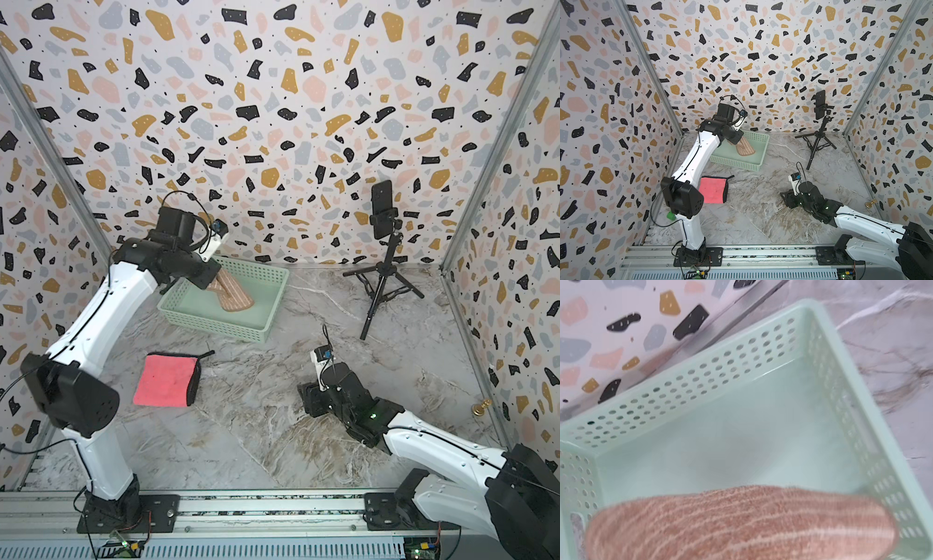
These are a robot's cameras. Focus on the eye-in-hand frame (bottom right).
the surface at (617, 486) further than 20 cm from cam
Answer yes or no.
Yes
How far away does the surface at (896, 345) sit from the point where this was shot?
~38.2 cm
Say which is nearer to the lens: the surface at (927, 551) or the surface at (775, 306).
The surface at (927, 551)
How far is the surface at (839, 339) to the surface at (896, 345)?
~11.3 cm
